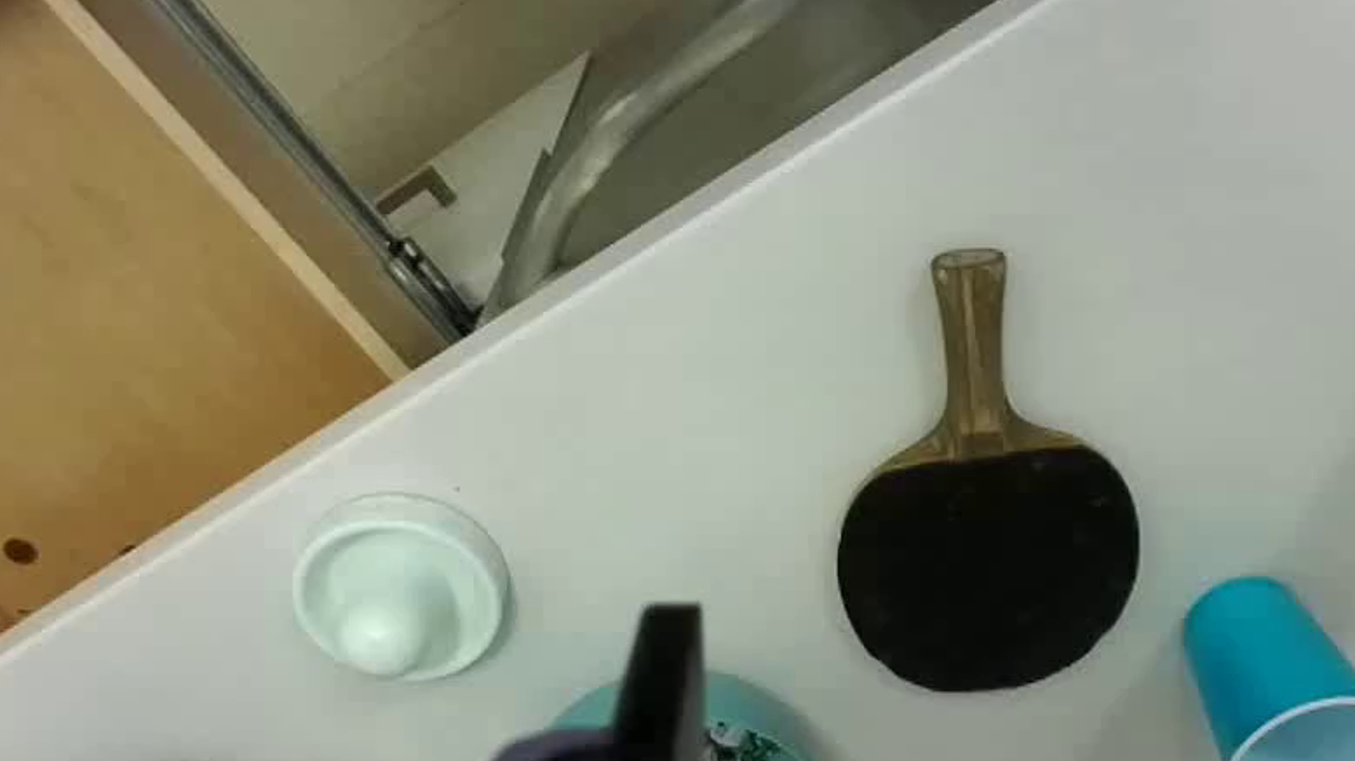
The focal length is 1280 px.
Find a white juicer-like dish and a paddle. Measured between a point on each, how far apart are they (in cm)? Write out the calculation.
White juicer-like dish: pixel (401, 585), depth ≈ 61.2 cm
Paddle: pixel (990, 570), depth ≈ 65.8 cm
Offset in the image plane ≈ 28.9 cm
Depth offset = 65.8 − 61.2 = 4.6 cm
Distance = √(offset in the image plane² + depth offset²) = √(28.9² + 4.6²) = 29.3 cm
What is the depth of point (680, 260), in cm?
57.1
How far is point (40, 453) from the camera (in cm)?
80.7
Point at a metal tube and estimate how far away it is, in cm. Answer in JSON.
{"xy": [706, 56], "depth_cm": 60.6}
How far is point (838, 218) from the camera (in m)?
0.56
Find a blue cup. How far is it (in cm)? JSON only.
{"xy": [1274, 673], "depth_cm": 62.1}
